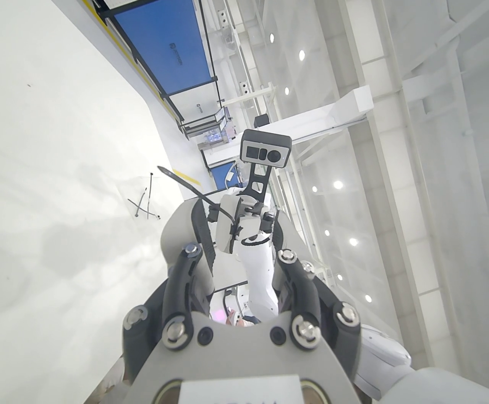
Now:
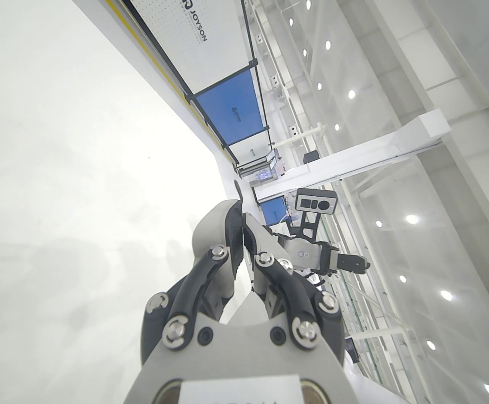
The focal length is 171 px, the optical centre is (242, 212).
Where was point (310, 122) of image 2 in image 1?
[261, 80]
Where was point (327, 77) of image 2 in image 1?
[280, 29]
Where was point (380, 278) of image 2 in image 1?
[312, 233]
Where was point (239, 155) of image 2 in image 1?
[184, 110]
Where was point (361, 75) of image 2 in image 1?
[311, 35]
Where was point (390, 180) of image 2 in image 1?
[325, 150]
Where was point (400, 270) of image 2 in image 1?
[325, 226]
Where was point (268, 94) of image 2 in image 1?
[215, 35]
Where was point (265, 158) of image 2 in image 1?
[214, 117]
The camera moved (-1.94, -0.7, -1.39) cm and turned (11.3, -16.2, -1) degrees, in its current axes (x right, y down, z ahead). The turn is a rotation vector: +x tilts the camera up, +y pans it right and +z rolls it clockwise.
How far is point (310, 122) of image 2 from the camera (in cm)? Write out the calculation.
Match in image 1: (261, 80)
Lens distortion: small
Without the rotation = (261, 80) rotated by (-11.3, 16.2, 1) degrees = (309, 121)
Disparity in x = 309 - 310 = -1 px, too small to triangulate
Depth ≈ 491.5 cm
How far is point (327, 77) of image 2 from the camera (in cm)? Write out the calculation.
Match in image 1: (280, 29)
Lens distortion: small
Without the rotation = (280, 29) rotated by (-11.3, 16.2, 1) degrees = (327, 77)
Disparity in x = 327 - 327 = 0 px, too small to triangulate
Depth ≈ 430.1 cm
